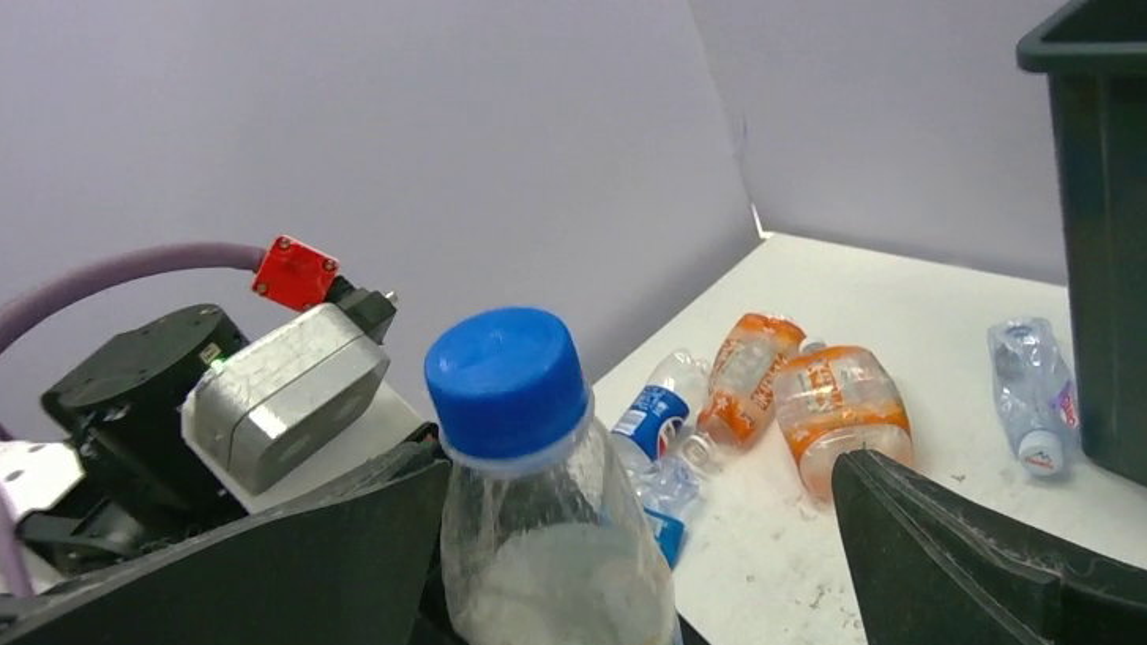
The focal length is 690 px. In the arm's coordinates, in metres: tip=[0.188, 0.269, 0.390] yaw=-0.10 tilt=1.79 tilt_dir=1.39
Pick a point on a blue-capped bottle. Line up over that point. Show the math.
Blue-capped bottle: at (556, 571)
Where the gripper would land: (637, 461)
Error right in the picture ≈ -0.027 m
Error up in the picture ≈ -0.010 m
Picture right, in the arm's axes = (cos(yaw), sin(yaw)) = (cos(-0.10), sin(-0.10)) = (0.995, -0.100)
Picture up, in the arm's axes = (-sin(yaw), cos(yaw)) = (0.100, 0.995)
Move = error right · picture right + error up · picture up = -0.027 · (0.995, -0.100) + (-0.010) · (0.100, 0.995) = (-0.028, -0.007) m
New position = tip + move = (0.188, 0.269) + (-0.028, -0.007) = (0.160, 0.262) m
Length of the move = √((-0.028)² + (-0.007)²) = 0.029 m
Lined up to begin with (within 0.02 m)? 0.029 ≥ 0.02, so no
